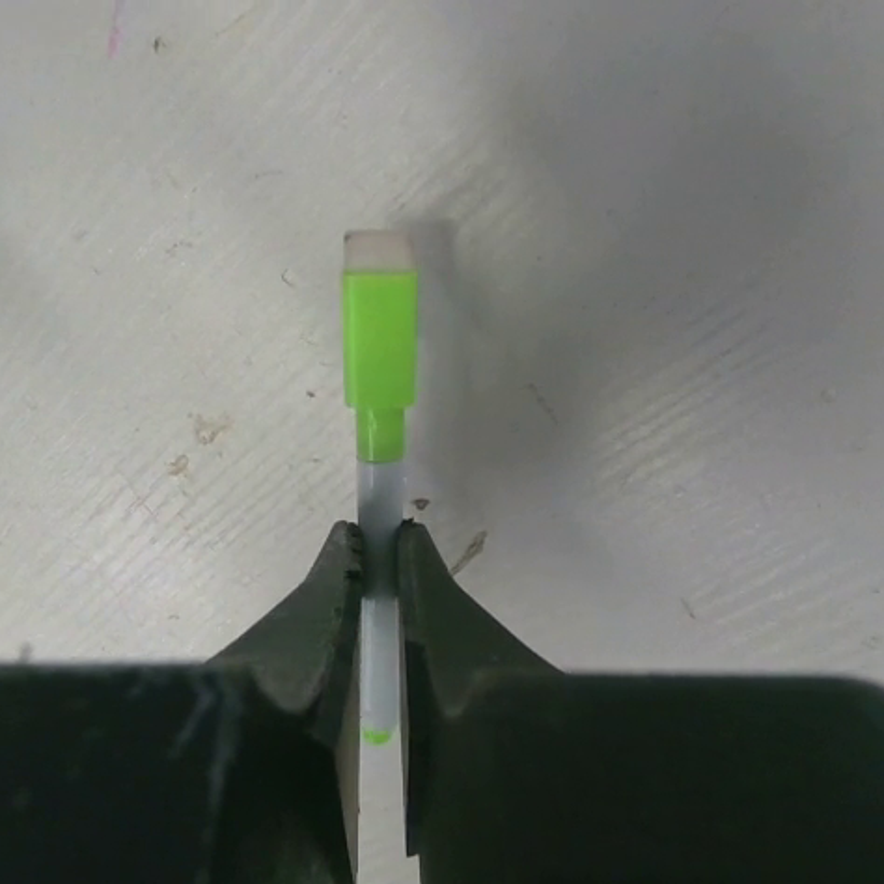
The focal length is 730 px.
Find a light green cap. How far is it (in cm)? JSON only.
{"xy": [377, 297], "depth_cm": 12.1}
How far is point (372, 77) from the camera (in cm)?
13.8
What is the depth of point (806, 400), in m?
0.142
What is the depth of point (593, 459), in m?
0.156
